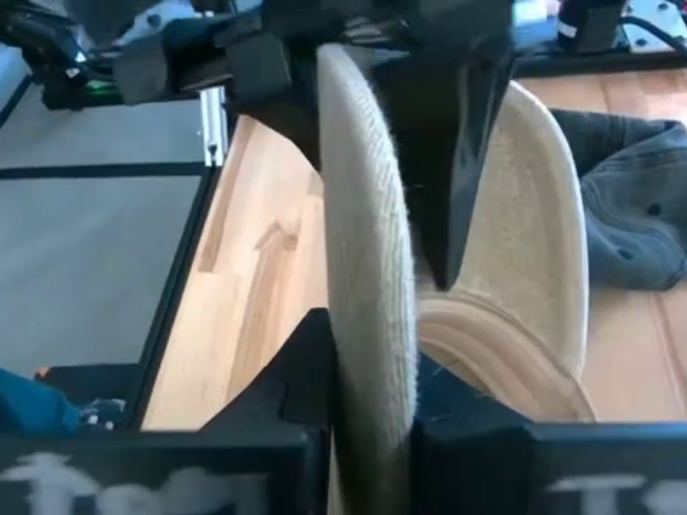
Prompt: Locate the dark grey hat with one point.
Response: <650, 215>

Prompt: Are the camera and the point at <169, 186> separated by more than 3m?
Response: No

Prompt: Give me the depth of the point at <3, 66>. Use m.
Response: Around 2.27m

